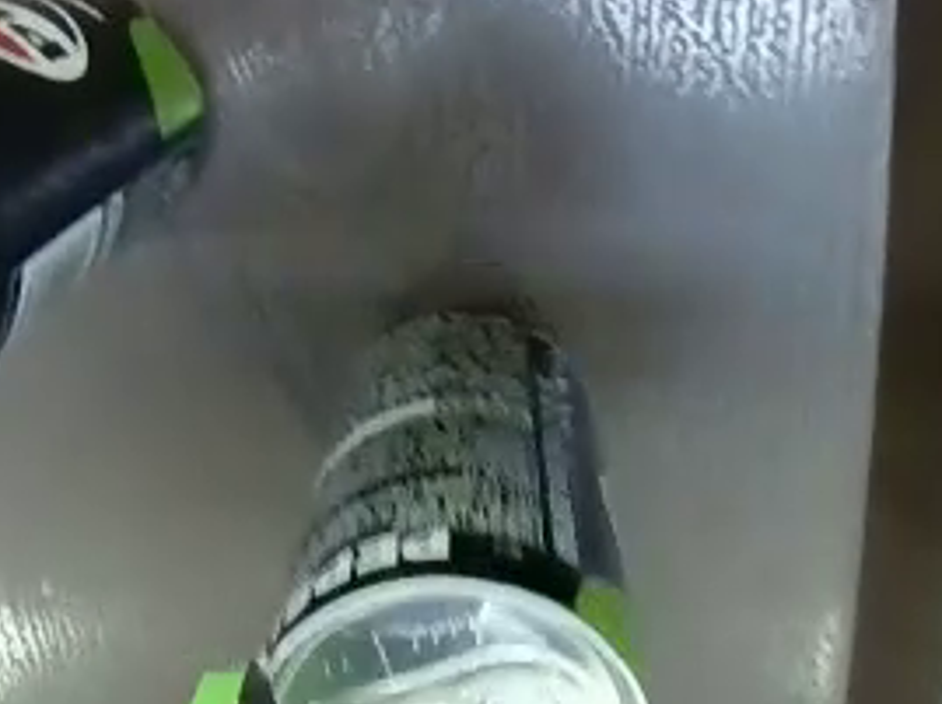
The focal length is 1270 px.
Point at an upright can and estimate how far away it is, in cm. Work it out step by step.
Position in the image: (456, 688)
Edge pixels: (263, 650), (617, 582)
Size in pixels = √((617 - 263)² + (650 - 582)²) = 360 px
Actual size ≈ 4.5 cm
Distance = focal length × actual size / size in pixels = 1270 × 4.5 / 360 = 15.9 cm
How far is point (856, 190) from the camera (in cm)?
25.8
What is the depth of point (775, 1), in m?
0.246
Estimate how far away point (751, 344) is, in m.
0.266
